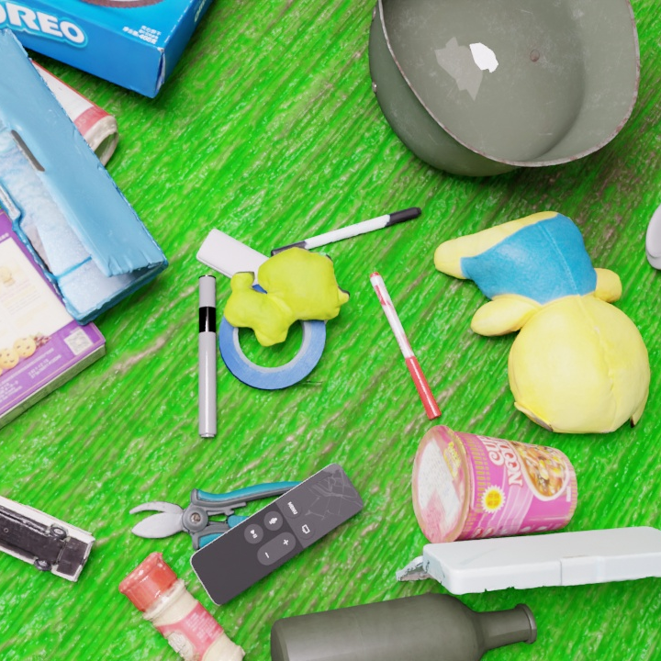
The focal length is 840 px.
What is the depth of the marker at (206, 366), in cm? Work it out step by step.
Edge pixels: (207, 275), (207, 437)
Real size across the line of sight ≈ 13.9 cm
Apparent size = 437 − 275 = 162 px
Depth = focal length × real size / apparent size = 840 × 13.9 / 162 = 72.1 cm
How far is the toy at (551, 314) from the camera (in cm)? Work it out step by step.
Edge pixels: (498, 224), (616, 430)
Real size across the line of sight ≈ 21.0 cm
Apparent size = √((616 − 498)² + (430 − 224)²) = 237 px
Depth = focal length × real size / apparent size = 840 × 21.0 / 237 = 74.4 cm
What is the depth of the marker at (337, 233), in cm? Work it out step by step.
Edge pixels: (271, 254), (421, 210)
Real size across the line of sight ≈ 14.4 cm
Apparent size = √((421 − 271)² + (254 − 210)²) = 156 px
Depth = focal length × real size / apparent size = 840 × 14.4 / 156 = 77.5 cm
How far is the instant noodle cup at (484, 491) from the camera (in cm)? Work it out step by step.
Edge pixels: (412, 484), (577, 484)
Real size across the line of sight ≈ 13.6 cm
Apparent size = 577 − 412 = 165 px
Depth = focal length × real size / apparent size = 840 × 13.6 / 165 = 69.2 cm
